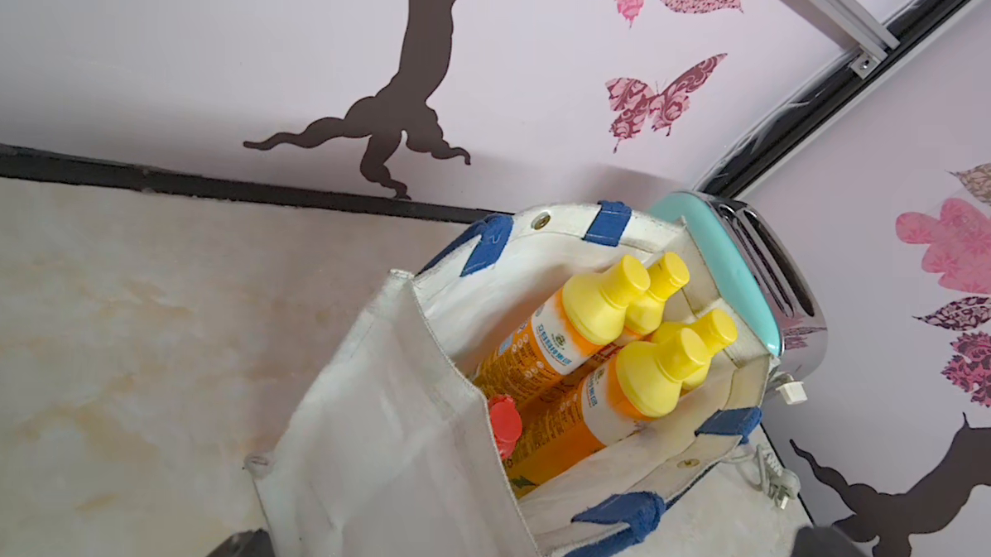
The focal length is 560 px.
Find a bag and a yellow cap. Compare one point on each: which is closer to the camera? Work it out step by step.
Bag: pixel (408, 541), depth ≈ 29.4 cm
Yellow cap: pixel (667, 276), depth ≈ 42.9 cm
Compare the depths: 29.4 < 42.9
Answer: bag
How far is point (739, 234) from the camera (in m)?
0.699
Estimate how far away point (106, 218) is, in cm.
43.9
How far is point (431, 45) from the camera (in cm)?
54.2
